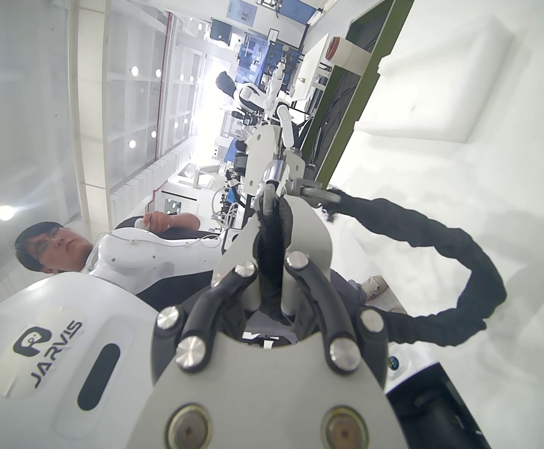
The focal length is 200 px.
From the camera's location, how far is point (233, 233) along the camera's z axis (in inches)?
9.71

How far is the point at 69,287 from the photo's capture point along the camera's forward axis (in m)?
0.27

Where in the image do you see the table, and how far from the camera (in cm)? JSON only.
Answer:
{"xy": [425, 179], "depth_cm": 32.7}

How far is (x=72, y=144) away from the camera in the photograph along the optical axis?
3.79 meters

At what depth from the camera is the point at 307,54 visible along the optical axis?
2224 mm

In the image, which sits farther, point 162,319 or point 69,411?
point 69,411

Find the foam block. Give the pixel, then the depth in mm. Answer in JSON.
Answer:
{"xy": [446, 85], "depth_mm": 301}

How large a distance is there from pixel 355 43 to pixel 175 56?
694.1cm

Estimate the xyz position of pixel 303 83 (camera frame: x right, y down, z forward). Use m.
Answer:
(0.370, -1.502, 2.242)

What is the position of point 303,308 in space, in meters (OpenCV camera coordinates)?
(0.013, 0.037, 0.081)

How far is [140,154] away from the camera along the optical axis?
19.016 feet

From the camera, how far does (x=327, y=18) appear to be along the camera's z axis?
3.86 metres

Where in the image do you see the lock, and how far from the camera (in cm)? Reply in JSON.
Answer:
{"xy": [275, 172], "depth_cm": 12.9}

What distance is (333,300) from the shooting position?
0.07 metres

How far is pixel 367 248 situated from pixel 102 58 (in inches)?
210.25

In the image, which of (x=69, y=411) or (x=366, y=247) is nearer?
(x=69, y=411)

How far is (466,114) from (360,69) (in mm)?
550

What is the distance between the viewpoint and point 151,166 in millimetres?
6061

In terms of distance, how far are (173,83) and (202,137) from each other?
1694mm

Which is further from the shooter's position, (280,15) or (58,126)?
(280,15)
